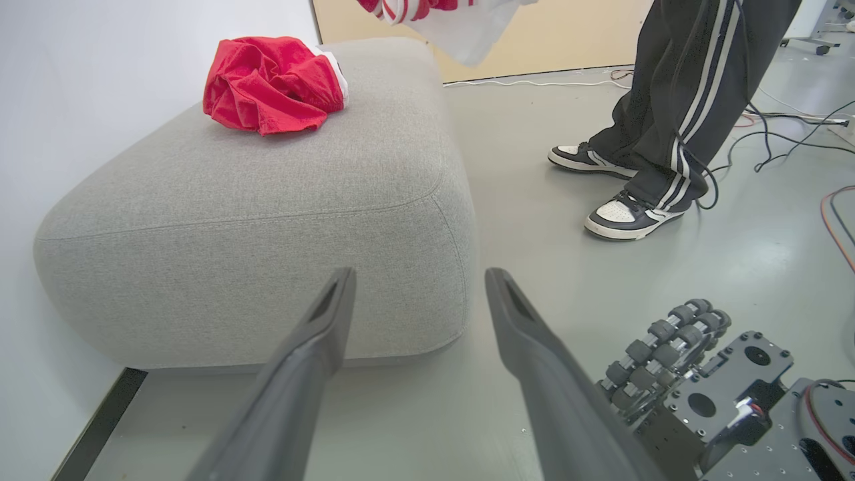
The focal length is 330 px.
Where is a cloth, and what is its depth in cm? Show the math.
Pixel: (277, 84)
Edge pixels: (206, 86), (347, 86)
Apparent span = 347 - 206 = 141 px
Physical span ≈ 16.7 cm
Depth = focal length · physical span / apparent span = 330 · 16.7 / 141 = 39.1 cm
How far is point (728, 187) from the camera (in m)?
0.85
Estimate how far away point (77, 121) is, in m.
0.46
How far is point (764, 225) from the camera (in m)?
0.72
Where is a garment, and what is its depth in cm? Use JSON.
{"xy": [702, 111], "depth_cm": 57.3}
